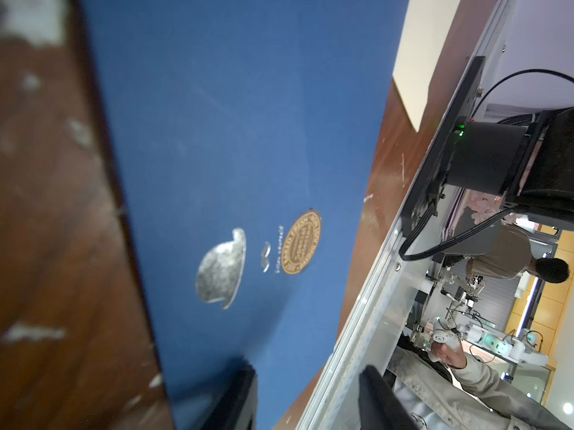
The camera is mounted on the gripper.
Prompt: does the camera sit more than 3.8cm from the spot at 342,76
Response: yes

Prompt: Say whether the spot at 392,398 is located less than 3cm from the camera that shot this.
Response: no

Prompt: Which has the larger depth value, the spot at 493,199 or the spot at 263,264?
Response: spot at 493,199

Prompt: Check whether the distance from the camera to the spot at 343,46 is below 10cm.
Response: yes

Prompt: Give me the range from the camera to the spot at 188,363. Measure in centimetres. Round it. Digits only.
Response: 7

